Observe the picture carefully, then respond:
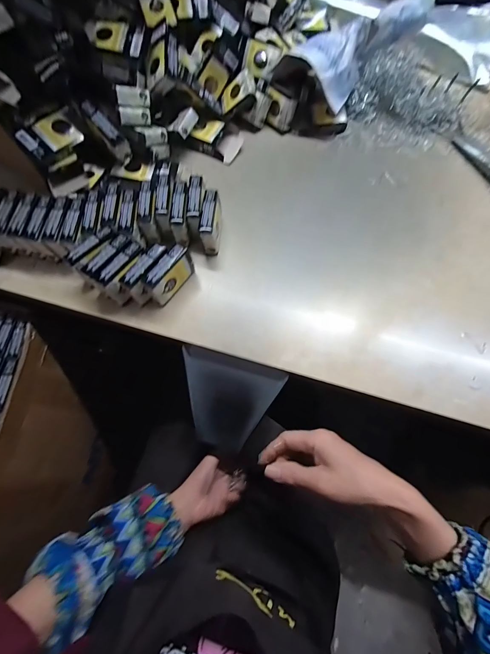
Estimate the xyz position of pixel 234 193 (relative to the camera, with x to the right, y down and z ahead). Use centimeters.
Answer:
(-1.6, -22.2, 49.5)

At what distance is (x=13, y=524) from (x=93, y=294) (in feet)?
1.128

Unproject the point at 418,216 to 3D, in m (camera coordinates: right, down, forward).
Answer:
(0.287, -0.182, 0.475)

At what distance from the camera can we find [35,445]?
48.4 centimetres

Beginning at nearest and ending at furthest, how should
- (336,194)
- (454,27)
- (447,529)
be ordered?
(447,529)
(336,194)
(454,27)

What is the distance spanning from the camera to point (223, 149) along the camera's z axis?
20.11 inches

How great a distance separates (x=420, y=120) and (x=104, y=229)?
57.4cm

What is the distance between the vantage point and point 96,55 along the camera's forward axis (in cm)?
43.7

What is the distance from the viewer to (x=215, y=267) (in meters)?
0.455

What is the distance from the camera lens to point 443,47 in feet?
1.830

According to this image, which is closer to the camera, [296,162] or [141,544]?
[141,544]

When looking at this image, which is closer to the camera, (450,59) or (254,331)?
(254,331)

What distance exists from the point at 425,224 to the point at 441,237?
34 mm

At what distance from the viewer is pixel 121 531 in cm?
39.4

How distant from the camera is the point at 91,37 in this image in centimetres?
42.6

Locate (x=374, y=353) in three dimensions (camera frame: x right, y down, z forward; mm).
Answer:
(174, 34, 395)

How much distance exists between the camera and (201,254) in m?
0.463

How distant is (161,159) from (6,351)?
1.260 ft

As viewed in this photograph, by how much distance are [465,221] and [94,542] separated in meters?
0.697

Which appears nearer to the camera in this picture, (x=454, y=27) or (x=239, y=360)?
(x=239, y=360)

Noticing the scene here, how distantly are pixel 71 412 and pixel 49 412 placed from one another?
6.1 centimetres

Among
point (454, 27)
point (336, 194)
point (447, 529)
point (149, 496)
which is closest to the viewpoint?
point (447, 529)

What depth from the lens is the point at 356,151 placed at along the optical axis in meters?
0.522
